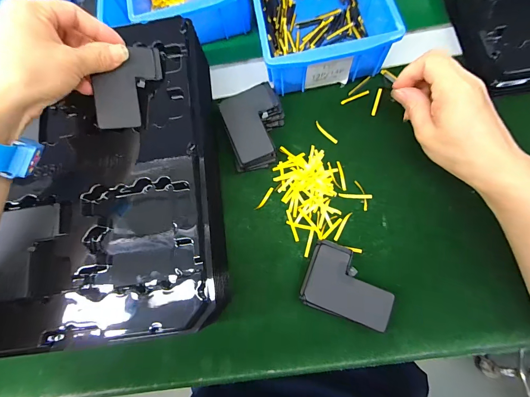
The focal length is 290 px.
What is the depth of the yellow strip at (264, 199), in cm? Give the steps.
Opposite edges: (273, 187), (257, 209)
Physical size ≈ 2.9 cm
Size in the image = √((273 - 257)² + (209 - 187)²) = 27 px
Depth = focal length · physical size / size in the image = 290 · 2.9 / 27 = 31.1 cm
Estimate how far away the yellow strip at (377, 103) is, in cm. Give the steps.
Opposite edges: (380, 88), (372, 116)
Physical size ≈ 3.3 cm
Size in the image = √((380 - 372)² + (116 - 88)²) = 29 px
Depth = focal length · physical size / size in the image = 290 · 3.3 / 29 = 33.0 cm
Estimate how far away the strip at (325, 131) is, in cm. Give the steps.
Opposite edges: (315, 122), (337, 143)
Physical size ≈ 3.3 cm
Size in the image = √((337 - 315)² + (143 - 122)²) = 30 px
Depth = focal length · physical size / size in the image = 290 · 3.3 / 30 = 31.9 cm
